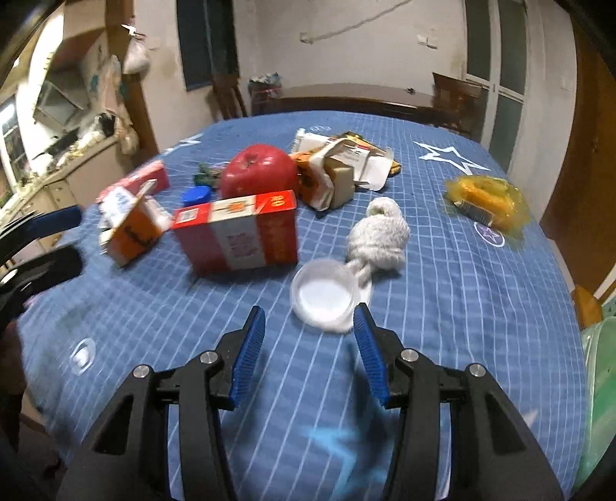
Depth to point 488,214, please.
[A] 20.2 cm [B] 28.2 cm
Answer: A
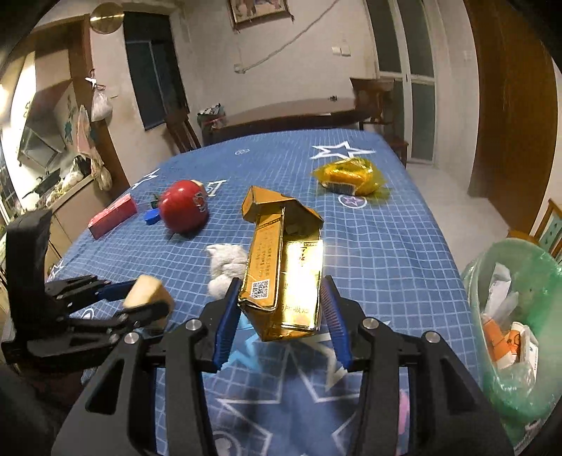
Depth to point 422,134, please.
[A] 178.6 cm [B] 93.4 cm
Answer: A
